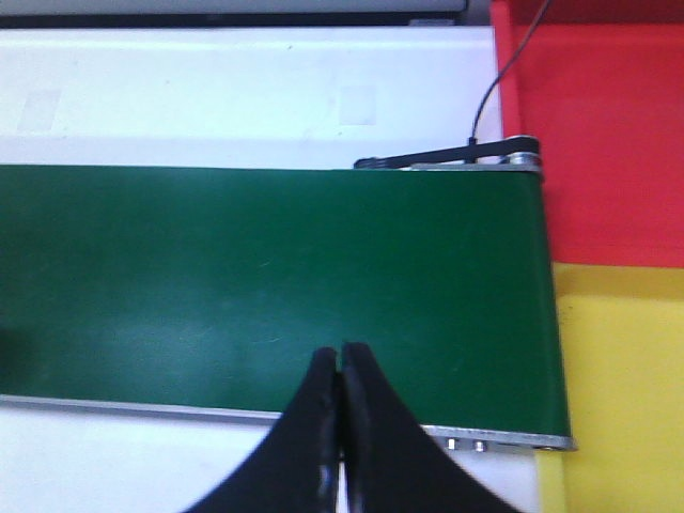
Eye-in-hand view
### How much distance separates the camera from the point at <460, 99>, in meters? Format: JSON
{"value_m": 0.426}

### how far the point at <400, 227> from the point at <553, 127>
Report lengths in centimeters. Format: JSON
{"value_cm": 17.8}

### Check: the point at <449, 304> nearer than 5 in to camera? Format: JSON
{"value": false}

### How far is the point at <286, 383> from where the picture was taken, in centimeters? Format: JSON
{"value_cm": 27.7}

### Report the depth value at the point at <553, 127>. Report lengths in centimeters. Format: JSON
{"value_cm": 40.4}

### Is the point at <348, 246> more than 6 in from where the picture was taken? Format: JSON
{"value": true}

